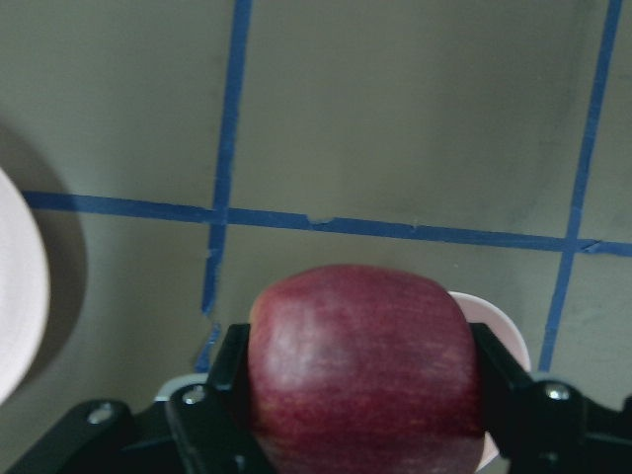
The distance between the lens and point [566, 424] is 3.8 in.
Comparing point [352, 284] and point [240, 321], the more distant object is point [240, 321].
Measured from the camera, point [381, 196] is 11.7 in away.
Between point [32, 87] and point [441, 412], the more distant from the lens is point [32, 87].
